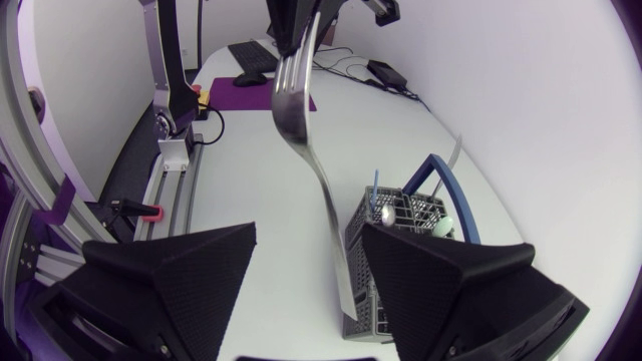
[request] How far back from the lens is the spot at 338,95? Use cm.
[reply] Its depth is about 82.2 cm.
[request] How much is the distance from the spot at 338,95 to the fork near 300,110? Use cm.
[reply] ~78.9 cm
[request] Estimate, in the real 3D scene, the distance from the spot at 279,95 to the spot at 258,83. Use cm.
[reply] The distance is about 75.1 cm.
[request] Looking at this photo, what's the depth of the spot at 328,291? Use cm.
[reply] It's roughly 32.6 cm from the lens.
[request] Find the distance between the fork near 300,110 and the camera. Use cm.
[reply] That's 8.2 cm.
[request] The spot at 258,83 or the spot at 203,144, farther from camera?
[reply] The spot at 258,83 is deeper.
